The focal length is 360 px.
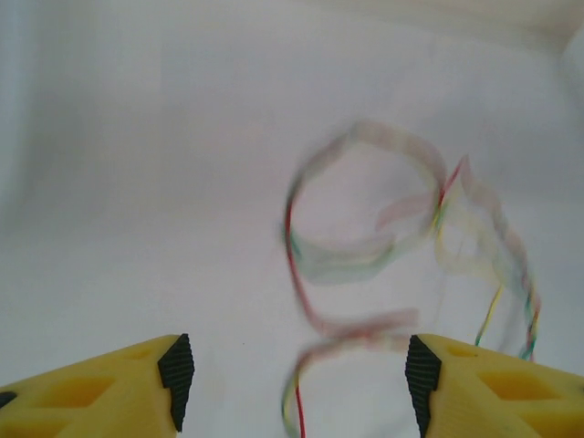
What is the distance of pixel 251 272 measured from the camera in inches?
10.74

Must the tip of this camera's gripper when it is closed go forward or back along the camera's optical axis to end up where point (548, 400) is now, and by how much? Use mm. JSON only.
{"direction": "back", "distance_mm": 33}

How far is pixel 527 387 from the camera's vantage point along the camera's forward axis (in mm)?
68

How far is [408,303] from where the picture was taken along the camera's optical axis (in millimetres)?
311

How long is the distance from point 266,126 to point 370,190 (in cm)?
11.2

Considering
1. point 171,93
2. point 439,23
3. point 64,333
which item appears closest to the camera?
point 64,333

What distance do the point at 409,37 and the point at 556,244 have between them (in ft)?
0.97

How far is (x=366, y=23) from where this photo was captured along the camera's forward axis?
1.360ft

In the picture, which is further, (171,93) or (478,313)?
(478,313)

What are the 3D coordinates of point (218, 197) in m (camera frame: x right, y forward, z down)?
(-0.058, 0.283, -0.016)

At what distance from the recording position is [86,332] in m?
0.22

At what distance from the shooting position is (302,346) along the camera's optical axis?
0.27 metres

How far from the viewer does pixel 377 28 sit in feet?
1.37

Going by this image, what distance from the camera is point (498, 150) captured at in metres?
0.42

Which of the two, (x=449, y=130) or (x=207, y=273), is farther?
(x=449, y=130)

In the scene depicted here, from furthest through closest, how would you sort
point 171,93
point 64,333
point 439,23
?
point 439,23 → point 171,93 → point 64,333

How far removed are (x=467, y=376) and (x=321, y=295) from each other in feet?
0.72

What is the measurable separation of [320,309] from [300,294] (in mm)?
20

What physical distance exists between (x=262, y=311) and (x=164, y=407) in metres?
0.19

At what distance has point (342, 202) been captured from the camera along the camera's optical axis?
0.32 m

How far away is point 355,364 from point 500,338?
0.510 feet

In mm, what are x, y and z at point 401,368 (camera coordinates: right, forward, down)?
(89, 289, 121)

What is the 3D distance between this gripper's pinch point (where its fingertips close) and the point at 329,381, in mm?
195

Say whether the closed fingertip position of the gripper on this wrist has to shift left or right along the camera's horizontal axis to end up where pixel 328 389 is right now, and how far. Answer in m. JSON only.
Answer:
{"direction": "right", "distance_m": 0.025}

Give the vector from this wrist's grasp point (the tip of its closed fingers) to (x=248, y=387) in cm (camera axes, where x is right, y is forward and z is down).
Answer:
(-3.2, 15.3, 8.2)

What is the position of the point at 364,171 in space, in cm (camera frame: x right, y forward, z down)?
(6.8, 34.1, -4.5)

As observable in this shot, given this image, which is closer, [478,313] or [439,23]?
[478,313]
